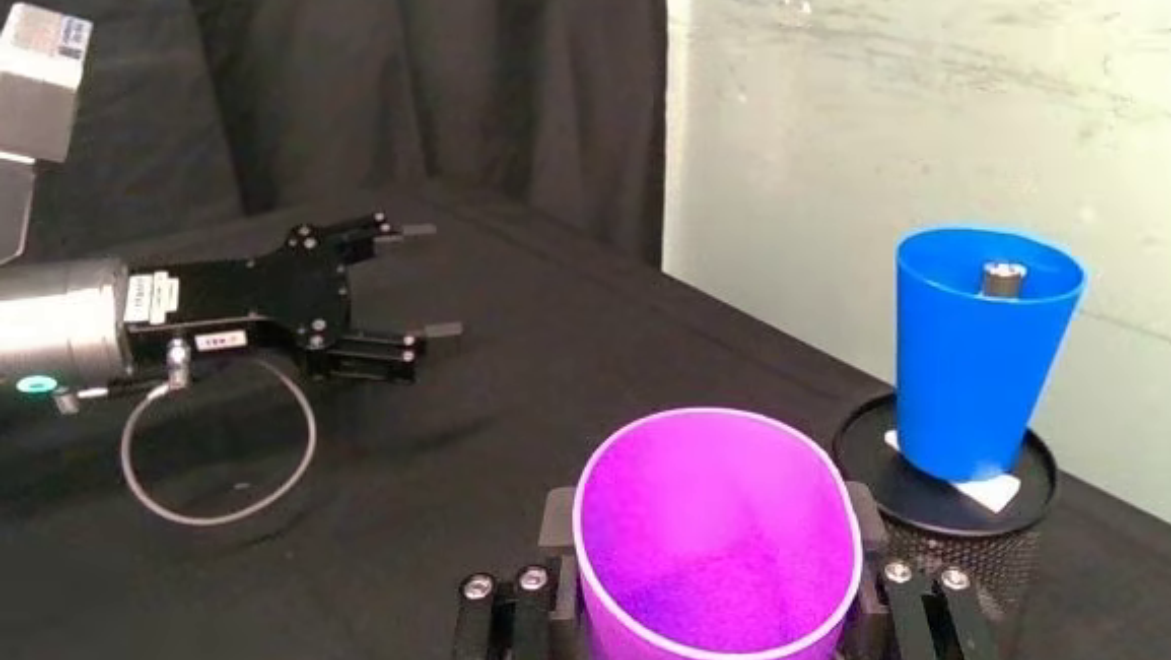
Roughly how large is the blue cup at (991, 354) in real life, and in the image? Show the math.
Actual size ≈ 9.3 cm
Edges: (991, 230), (991, 476)
Size in the image = 476 − 230 = 246 px
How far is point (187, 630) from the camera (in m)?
0.352
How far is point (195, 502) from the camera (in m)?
0.425
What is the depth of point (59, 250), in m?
0.726
